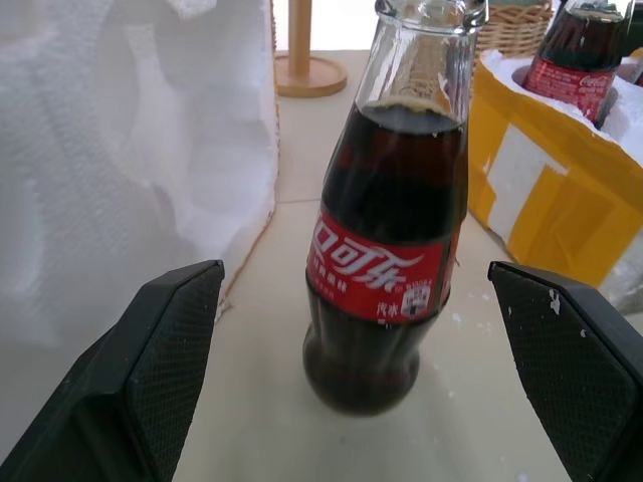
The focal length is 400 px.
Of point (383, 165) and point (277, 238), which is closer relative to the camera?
point (383, 165)

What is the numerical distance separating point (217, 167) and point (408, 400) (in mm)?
164

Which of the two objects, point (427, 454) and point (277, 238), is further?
point (277, 238)

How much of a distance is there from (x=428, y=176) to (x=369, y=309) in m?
0.051

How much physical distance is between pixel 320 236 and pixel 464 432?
0.120m

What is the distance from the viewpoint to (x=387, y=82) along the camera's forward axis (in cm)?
11.4

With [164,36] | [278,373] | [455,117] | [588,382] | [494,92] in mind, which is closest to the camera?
[588,382]

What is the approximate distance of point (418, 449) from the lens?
17.8 cm

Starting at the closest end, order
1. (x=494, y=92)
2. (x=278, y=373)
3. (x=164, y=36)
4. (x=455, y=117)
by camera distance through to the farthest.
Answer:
1. (x=455, y=117)
2. (x=164, y=36)
3. (x=278, y=373)
4. (x=494, y=92)

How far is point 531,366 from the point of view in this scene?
8.4 centimetres

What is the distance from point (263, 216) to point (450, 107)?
192 mm

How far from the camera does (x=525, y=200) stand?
0.825 ft

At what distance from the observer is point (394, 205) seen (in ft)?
0.398

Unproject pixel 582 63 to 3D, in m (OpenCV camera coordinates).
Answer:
(0.156, -0.107, 0.234)

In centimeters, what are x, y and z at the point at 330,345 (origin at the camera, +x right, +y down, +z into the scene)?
(0.4, 4.4, 16.9)

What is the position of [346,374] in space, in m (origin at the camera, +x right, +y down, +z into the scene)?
(0.011, 0.059, 0.177)

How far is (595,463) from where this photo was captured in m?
0.064

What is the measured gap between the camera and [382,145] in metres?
0.118

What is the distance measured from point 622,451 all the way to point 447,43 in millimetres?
99

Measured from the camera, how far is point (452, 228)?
13.1cm

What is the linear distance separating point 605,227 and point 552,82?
0.330 feet

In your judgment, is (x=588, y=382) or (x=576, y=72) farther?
(x=576, y=72)

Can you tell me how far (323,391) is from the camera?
0.625ft
